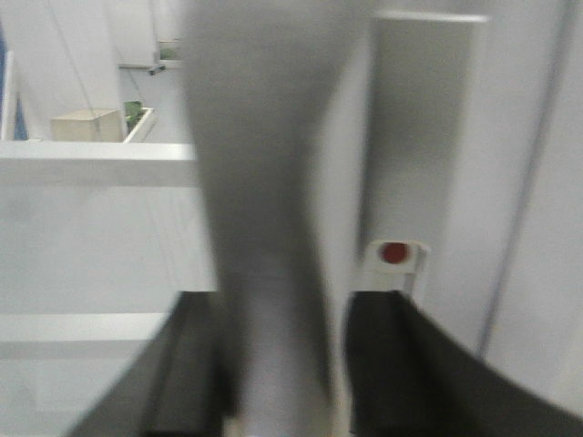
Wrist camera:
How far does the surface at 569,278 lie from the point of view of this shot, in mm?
186 millimetres
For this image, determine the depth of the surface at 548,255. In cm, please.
20.0 centimetres
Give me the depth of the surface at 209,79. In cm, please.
6.2 centimetres
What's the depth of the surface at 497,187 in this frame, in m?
0.217 metres
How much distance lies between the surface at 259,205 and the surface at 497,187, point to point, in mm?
182 millimetres
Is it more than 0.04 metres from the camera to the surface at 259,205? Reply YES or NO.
YES
